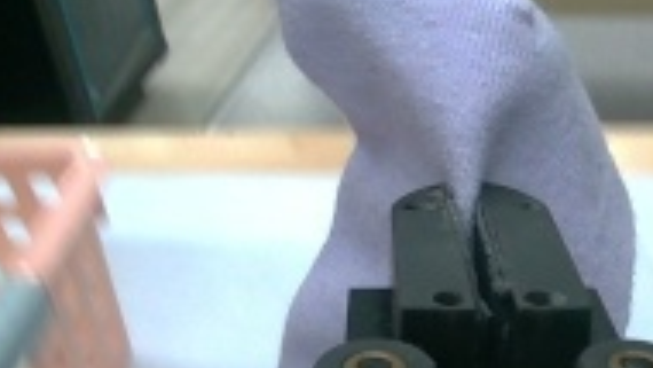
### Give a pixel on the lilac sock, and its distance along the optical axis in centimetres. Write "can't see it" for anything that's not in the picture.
434,60, 10.9 centimetres

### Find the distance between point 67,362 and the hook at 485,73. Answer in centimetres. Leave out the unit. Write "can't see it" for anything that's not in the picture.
can't see it

